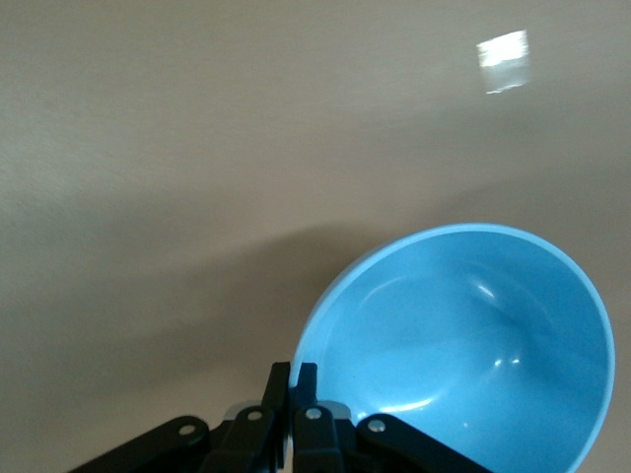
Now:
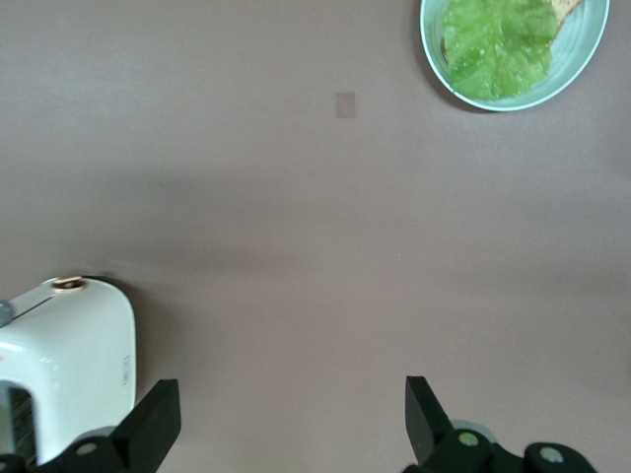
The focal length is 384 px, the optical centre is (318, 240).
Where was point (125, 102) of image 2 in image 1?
[53, 182]
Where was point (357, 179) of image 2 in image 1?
[555, 201]
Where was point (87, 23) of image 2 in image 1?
out of view
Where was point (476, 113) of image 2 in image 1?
out of view
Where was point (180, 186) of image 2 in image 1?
[222, 317]
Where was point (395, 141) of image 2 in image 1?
[614, 109]
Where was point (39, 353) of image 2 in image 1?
out of view
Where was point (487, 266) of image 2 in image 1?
out of view
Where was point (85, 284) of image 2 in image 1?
out of view
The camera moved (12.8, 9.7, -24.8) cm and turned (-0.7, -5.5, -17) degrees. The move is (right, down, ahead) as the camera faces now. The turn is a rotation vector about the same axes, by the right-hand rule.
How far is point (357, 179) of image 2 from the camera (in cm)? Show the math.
Same point in image 1: (555, 201)
Lens distortion: small
Corrected for the turn = (555, 201) rotated by (0.7, 5.5, 17) degrees = (611, 275)
Shift in x = 611 - 357 = 254 px
Pixels from centre = 611 - 318 = 293 px
Depth = (focal length * move right - pixels from centre * move ahead) / shift = (384 * 12.8 - 293 * (-24.8)) / 254 = (4915.2 - (-7266.4)) / 254 = 12181.6 / 254 = 48.0 cm
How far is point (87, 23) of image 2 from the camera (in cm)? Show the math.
Same point in image 1: out of view, so can't triangulate
Depth: about 44.1 cm
